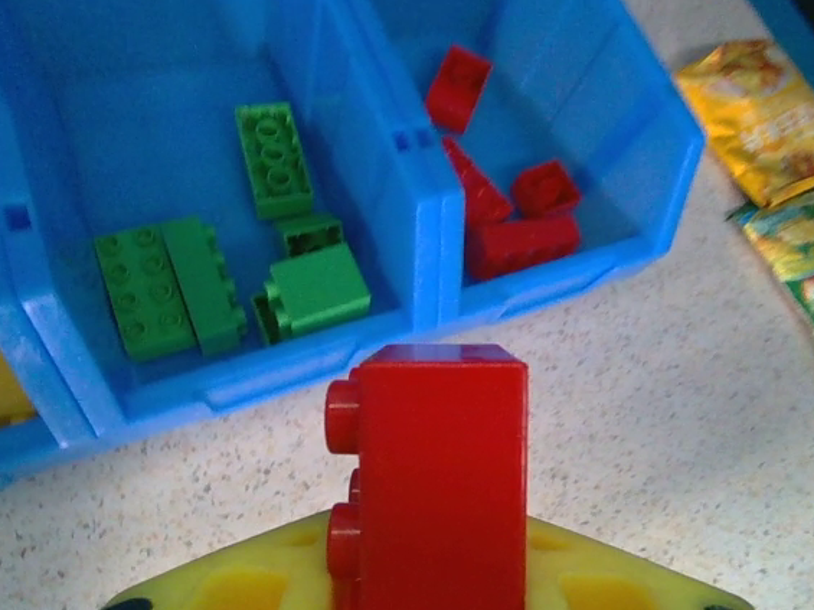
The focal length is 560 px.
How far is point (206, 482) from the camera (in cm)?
27.4
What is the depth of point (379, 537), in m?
0.066
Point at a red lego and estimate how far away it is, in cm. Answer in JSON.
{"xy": [425, 547], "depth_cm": 6.6}
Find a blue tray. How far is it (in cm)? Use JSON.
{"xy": [95, 118], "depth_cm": 31.8}
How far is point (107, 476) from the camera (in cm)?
26.5
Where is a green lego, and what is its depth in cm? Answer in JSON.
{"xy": [150, 313], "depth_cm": 27.0}
